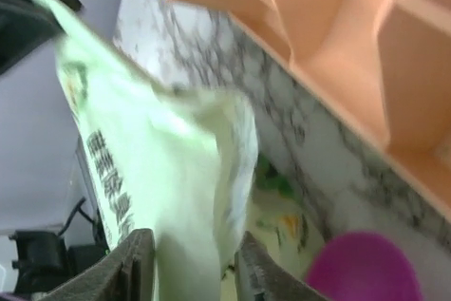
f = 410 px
[request] Measure the gap from the fingertips to the bag @ x=169, y=138. Give it in inches.
[reply] 1.5 inches
